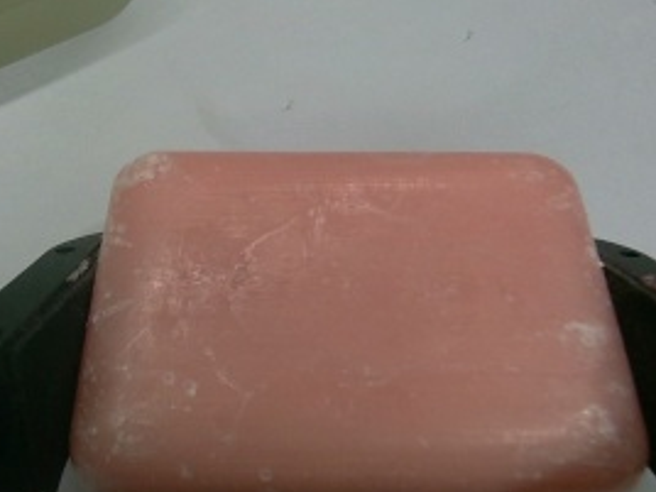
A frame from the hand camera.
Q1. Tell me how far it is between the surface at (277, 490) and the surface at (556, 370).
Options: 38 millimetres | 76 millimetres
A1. 38 millimetres

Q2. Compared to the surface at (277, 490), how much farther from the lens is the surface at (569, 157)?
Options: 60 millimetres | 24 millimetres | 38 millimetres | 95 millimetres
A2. 60 millimetres

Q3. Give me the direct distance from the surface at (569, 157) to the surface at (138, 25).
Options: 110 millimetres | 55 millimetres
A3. 110 millimetres

